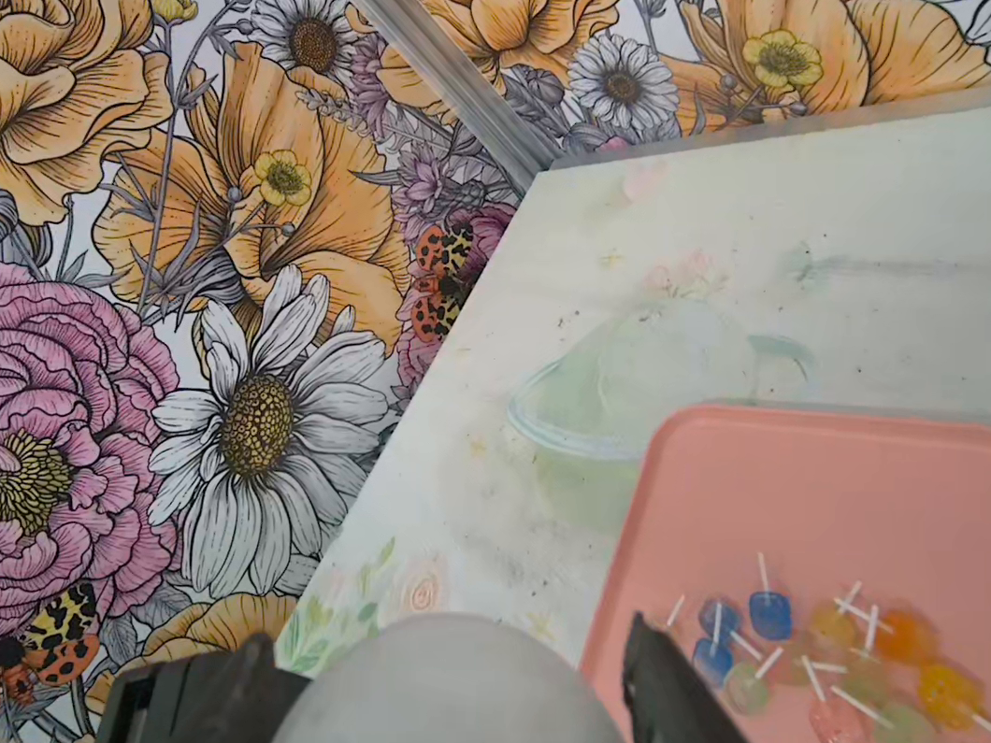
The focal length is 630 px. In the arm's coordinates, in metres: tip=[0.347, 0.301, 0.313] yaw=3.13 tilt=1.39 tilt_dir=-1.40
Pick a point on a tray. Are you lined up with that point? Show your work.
Tray: at (841, 490)
Going straight down, the gripper lands at: (463, 658)
Error right in the picture ≈ 0.013 m
Error up in the picture ≈ 0.168 m
Picture right, in the arm's axes = (cos(yaw), sin(yaw)) = (cos(3.13), sin(3.13)) = (-1.000, 0.012)
Picture up, in the arm's axes = (-sin(yaw), cos(yaw)) = (-0.012, -1.000)
Move = error right × picture right + error up × picture up = 0.013 × (-1.000, 0.012) + 0.168 × (-0.012, -1.000) = (-0.015, -0.168) m
Target = tip + move = (0.347, 0.301) + (-0.015, -0.168) = (0.332, 0.133) m
Length of the move = √((-0.015)² + (-0.168)²) = 0.169 m
Lined up (within 0.02 m)? 0.169 ≥ 0.02, so no
